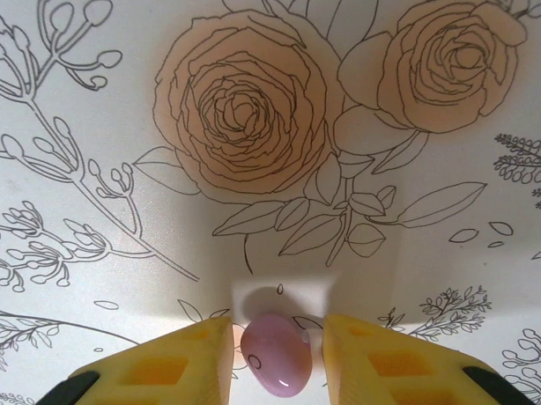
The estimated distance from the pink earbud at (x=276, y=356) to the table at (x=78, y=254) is 0.058 m.
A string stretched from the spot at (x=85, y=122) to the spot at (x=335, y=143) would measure 0.055 m.
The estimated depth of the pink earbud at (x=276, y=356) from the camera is 0.089 m.
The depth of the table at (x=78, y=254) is 0.091 m.
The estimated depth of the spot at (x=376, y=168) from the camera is 0.076 m.
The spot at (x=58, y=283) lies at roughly 0.096 m from the camera.
